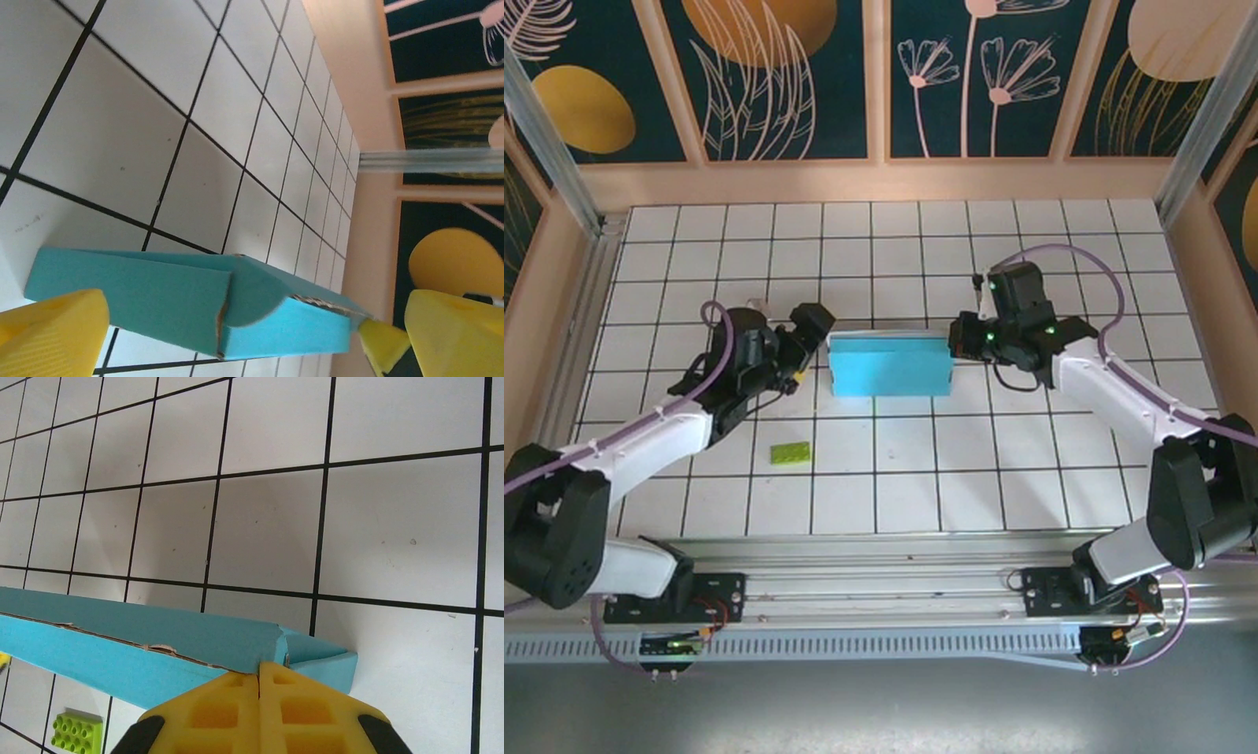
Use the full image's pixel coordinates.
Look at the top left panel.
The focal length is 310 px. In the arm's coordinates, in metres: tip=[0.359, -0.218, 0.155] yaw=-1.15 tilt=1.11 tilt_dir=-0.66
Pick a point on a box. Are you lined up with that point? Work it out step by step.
Box: pixel (190, 302)
Going straight down, the gripper lands at: (19, 250)
Gap right in the picture ≈ 0.007 m
Gap up in the picture ≈ -0.009 m
Picture right, in the arm's axes = (cos(yaw), sin(yaw)) = (cos(-1.15), sin(-1.15)) = (0.408, -0.913)
Picture up, in the arm's axes = (-sin(yaw), cos(yaw)) = (0.913, 0.408)
Move = gap right × picture right + gap up × picture up = 0.007 × (0.408, -0.913) + (-0.009) × (0.913, 0.408) = (-0.005, -0.010) m
Goal = tip + move = (0.359, -0.218) + (-0.005, -0.010) = (0.354, -0.228) m
Distance to move = √((-0.005)² + (-0.010)²) = 0.011 m
Lined up (within 0.02 m)? 0.011 < 0.02, so yes
